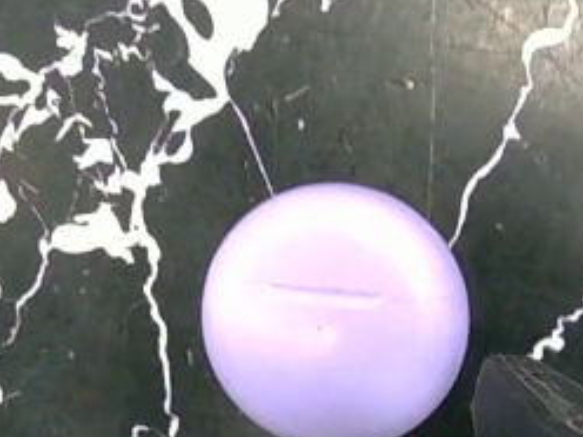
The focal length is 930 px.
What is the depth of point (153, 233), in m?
0.192
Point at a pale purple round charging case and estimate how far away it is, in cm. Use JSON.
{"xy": [337, 304], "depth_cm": 16.2}
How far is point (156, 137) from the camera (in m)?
0.189
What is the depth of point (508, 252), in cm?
17.3
